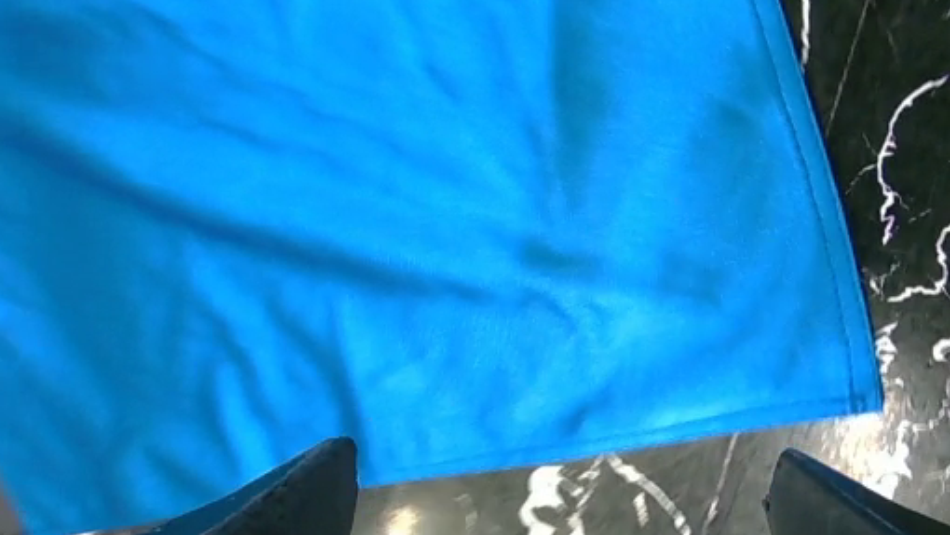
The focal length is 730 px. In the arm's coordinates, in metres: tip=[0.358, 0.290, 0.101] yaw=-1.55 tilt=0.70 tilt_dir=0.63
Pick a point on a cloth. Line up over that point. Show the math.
Cloth: at (457, 192)
Where the gripper would land: (677, 357)
Gap right in the image: about -0.074 m
Gap up in the image: about 0.047 m
Image right, in the arm's axes = (cos(yaw), sin(yaw)) = (cos(-1.55), sin(-1.55)) = (0.021, -1.000)
Image up, in the arm's axes = (-sin(yaw), cos(yaw)) = (1.000, 0.021)
Move = gap right * image right + gap up * image up = -0.074 * (0.021, -1.000) + 0.047 * (1.000, 0.021) = (0.045, 0.075) m
Target = tip + move = (0.358, 0.290) + (0.045, 0.075) = (0.403, 0.365) m
Length of the move = sqrt(0.045^2 + 0.075^2) = 0.087 m
Lined up already (within 0.02 m)? 0.087 >= 0.02, so no
